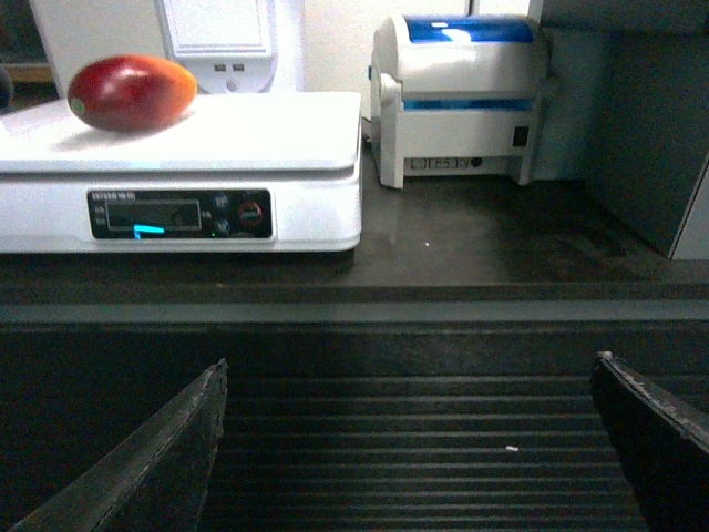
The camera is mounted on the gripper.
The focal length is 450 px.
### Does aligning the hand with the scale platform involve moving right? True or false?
false

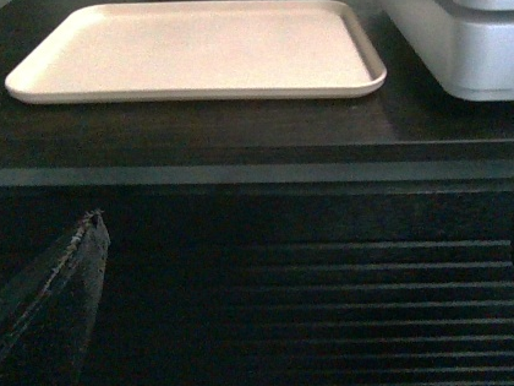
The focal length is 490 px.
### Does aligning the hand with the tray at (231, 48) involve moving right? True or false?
false

